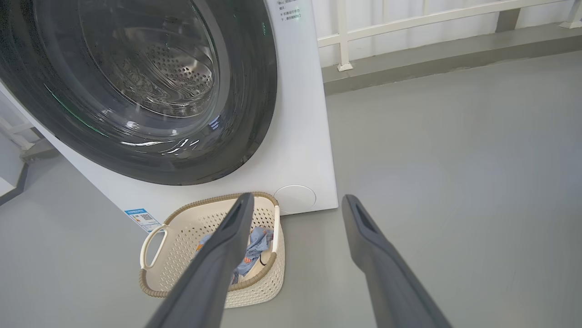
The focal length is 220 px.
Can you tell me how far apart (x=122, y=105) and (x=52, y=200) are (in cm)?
99.3

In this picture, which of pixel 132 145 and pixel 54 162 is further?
pixel 54 162

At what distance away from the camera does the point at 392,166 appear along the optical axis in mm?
665

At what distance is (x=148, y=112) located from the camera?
1.567 feet

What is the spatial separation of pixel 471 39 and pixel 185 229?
1.53m

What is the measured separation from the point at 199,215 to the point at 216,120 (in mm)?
270

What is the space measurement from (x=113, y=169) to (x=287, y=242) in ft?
1.35

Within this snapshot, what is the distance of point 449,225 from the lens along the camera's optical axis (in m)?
0.49

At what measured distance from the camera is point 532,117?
67.7cm

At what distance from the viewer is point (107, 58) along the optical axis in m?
0.42

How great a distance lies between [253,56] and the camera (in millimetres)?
311

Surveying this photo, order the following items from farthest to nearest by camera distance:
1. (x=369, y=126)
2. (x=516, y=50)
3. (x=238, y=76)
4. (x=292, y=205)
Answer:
(x=516, y=50), (x=369, y=126), (x=292, y=205), (x=238, y=76)

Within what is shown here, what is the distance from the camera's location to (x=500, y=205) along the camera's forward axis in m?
0.49

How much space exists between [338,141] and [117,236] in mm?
808

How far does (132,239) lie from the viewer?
690 millimetres

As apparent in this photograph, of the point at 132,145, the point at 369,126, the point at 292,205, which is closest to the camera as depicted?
the point at 132,145

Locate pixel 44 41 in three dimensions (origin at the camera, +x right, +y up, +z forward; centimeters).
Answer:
(-39.6, 19.4, 33.9)

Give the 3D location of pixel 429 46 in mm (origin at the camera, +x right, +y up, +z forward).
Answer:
(728, 606, 1160)

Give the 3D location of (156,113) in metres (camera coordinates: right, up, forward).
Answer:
(-0.284, 0.103, 0.477)

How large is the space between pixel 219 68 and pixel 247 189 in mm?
268

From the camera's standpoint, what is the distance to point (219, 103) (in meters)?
0.41

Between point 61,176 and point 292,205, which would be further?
point 61,176
